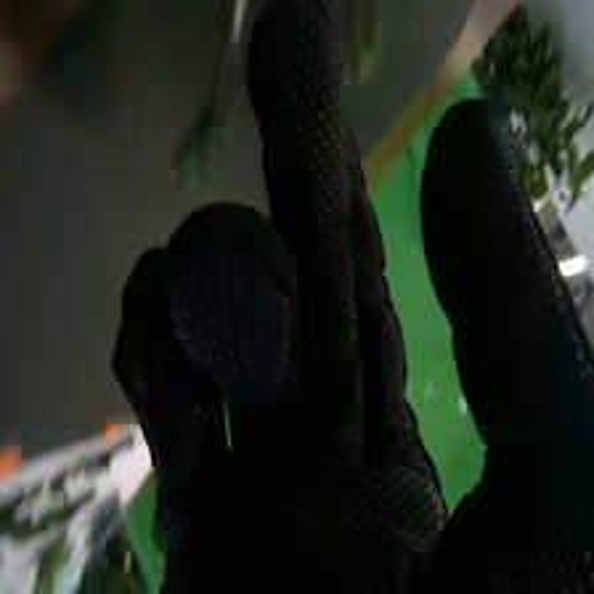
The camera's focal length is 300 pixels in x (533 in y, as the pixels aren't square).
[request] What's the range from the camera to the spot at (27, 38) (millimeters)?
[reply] ~84 millimeters
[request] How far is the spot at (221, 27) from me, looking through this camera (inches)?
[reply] ~5.0 inches
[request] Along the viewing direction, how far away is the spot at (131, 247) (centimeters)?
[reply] ~15.8 centimeters
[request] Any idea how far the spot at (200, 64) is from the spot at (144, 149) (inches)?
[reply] ~1.3 inches
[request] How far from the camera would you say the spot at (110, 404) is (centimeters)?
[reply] ~23.4 centimeters
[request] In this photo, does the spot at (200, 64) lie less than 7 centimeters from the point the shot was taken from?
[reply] Nope
